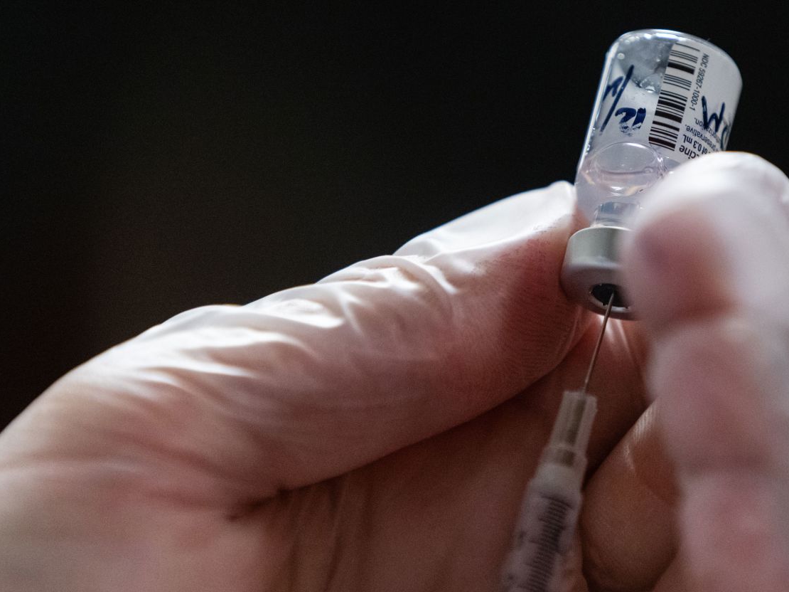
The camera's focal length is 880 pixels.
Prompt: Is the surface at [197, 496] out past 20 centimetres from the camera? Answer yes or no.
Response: no

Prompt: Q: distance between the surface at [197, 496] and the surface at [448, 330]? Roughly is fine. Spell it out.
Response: three centimetres

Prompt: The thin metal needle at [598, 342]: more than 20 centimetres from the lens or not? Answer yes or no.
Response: no

